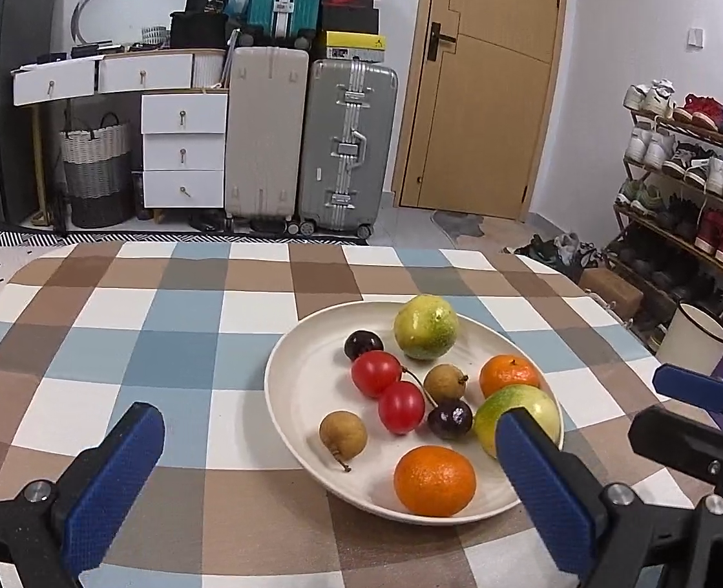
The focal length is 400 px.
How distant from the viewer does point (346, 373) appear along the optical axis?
0.313m

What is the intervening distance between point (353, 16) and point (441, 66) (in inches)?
30.16

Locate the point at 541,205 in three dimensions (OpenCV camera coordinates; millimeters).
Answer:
(1274, -613, 2547)

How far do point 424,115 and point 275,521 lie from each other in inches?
90.71

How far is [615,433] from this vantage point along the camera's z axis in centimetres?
29.1

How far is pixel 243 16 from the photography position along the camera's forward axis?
4.527 feet

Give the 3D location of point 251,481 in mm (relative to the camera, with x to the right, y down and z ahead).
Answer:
(-65, 115, 217)

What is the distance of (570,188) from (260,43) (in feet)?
6.514

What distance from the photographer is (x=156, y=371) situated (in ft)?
0.915

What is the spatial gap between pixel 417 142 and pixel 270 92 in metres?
1.055

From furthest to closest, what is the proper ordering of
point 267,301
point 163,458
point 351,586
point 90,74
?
point 90,74
point 267,301
point 163,458
point 351,586

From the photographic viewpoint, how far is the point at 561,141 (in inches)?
89.90

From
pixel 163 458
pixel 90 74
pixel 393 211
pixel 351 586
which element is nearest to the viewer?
pixel 351 586

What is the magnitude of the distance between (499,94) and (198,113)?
1.751 m

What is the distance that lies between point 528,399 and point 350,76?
1515 millimetres

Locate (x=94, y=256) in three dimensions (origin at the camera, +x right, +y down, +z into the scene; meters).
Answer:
(-0.330, -0.047, 0.412)

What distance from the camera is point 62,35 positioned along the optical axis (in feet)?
4.421

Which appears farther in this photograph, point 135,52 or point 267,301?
point 135,52

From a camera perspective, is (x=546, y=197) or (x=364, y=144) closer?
(x=364, y=144)

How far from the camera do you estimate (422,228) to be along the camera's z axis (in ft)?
6.984

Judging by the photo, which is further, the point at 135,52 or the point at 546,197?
the point at 546,197

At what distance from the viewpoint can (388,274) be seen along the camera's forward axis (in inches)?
19.22

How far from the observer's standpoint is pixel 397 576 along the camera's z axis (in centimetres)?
17.7
